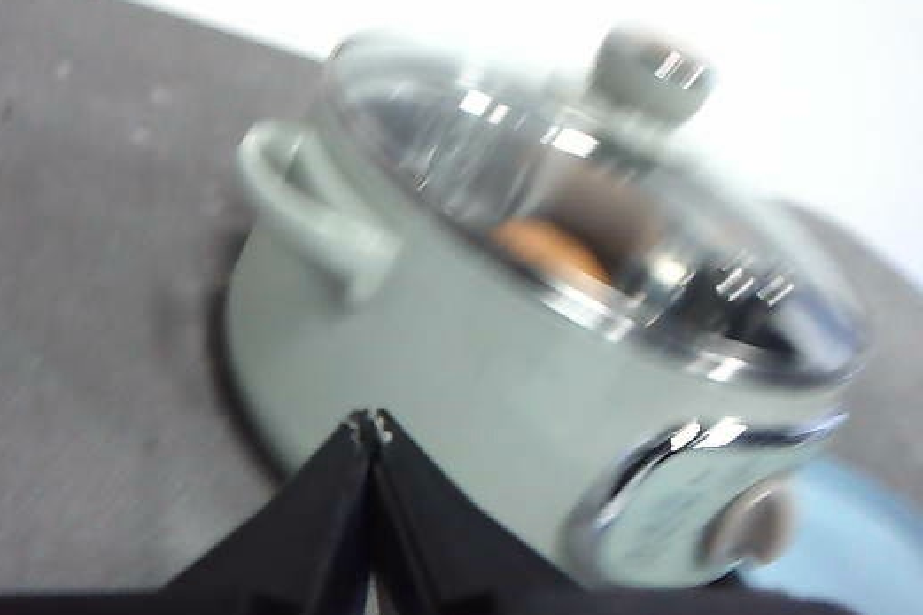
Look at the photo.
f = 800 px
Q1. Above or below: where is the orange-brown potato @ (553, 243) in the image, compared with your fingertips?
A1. Above.

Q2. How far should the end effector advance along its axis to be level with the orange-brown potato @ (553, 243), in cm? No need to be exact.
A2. Around 22 centimeters.

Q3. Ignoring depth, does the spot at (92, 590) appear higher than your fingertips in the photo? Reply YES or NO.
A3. NO.

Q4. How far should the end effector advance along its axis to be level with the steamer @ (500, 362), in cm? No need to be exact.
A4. Around 10 centimeters.

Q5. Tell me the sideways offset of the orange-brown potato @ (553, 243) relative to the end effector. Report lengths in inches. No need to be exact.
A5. 3 inches to the right.

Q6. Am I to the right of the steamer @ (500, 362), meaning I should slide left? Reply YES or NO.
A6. NO.

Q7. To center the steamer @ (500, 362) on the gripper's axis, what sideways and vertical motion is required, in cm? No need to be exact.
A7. 4 centimeters to the right and 4 centimeters down.

